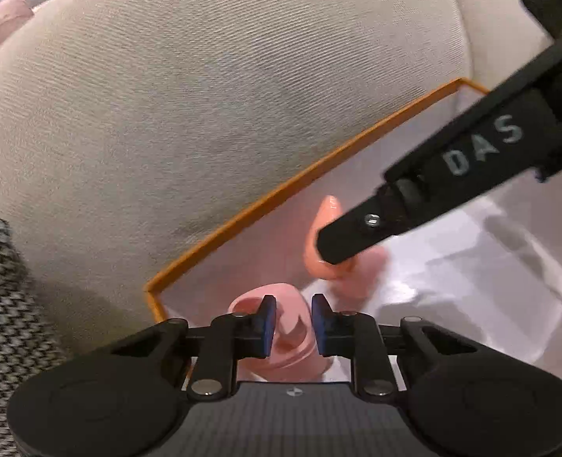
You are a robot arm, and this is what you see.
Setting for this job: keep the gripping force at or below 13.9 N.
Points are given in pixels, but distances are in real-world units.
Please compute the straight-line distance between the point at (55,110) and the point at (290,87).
approx 16.4 cm
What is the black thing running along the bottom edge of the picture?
It is part of the black gripper that the camera is looking past.
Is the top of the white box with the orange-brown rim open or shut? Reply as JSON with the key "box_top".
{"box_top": "open"}
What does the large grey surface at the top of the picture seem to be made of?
Woven fabric
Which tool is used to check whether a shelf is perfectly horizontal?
A spirit level
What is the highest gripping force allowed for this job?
13.9 N
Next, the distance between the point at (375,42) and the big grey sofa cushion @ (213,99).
15.1 cm or so.
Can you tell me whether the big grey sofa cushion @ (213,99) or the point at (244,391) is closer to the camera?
The point at (244,391).
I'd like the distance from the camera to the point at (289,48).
The depth is 18.6 cm.
